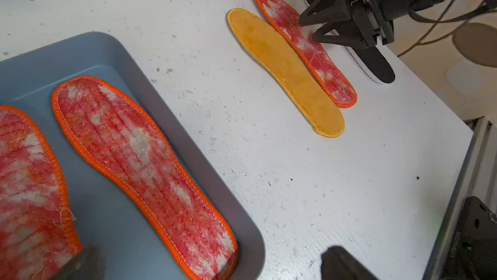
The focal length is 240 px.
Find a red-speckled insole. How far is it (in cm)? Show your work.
Location: (111, 130)
Edges: (67, 81), (233, 269)
Span in the image = sqrt((233 - 67)**2 + (269 - 81)**2) = 251 px
Physical span ~ 23.6 cm
Distance = focal length * physical span / span in the image = 240 * 23.6 / 251 = 22.6 cm
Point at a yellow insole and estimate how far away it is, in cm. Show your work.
Location: (264, 43)
Edges: (234, 9), (341, 133)
Span in the image = sqrt((341 - 234)**2 + (133 - 9)**2) = 164 px
Physical span ~ 23.8 cm
Distance = focal length * physical span / span in the image = 240 * 23.8 / 164 = 34.8 cm
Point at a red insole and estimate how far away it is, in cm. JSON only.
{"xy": [10, 218], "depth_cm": 18.1}
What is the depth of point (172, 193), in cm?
23.0
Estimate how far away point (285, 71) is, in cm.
35.5
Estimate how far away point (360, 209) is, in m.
0.30
